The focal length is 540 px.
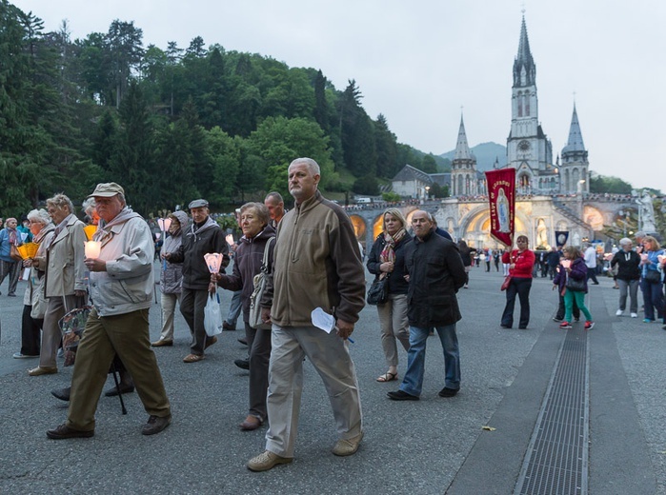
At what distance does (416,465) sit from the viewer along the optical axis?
11.7 ft

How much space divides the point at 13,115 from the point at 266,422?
102 feet

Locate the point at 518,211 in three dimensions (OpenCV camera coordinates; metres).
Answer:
(24.22, -4.66, 70.12)

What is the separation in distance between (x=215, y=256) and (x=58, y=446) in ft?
6.64

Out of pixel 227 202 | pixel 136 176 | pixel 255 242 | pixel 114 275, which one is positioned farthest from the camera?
pixel 227 202

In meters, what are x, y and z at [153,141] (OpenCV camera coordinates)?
(-16.39, -9.72, 49.22)

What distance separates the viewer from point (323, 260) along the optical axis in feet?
11.9

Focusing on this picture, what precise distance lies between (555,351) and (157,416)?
5.75 meters

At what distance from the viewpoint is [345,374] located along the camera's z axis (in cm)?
370

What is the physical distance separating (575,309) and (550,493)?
26.8ft

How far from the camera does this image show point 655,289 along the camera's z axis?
10.8m

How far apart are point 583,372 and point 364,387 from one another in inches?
114

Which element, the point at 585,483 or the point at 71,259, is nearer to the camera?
the point at 585,483

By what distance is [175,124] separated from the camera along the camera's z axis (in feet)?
199

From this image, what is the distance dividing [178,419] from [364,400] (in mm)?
1678

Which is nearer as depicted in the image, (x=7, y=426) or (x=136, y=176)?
(x=7, y=426)

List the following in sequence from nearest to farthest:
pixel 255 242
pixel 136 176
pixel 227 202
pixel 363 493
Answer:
pixel 363 493 < pixel 255 242 < pixel 136 176 < pixel 227 202

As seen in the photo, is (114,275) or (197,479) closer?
(197,479)

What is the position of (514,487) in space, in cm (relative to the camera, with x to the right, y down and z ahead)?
(111, 148, 331)

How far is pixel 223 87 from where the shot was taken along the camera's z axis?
76.3 metres

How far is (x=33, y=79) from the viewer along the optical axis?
39.8 metres

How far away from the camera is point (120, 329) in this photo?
3.94 m

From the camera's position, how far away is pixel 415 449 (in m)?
3.84
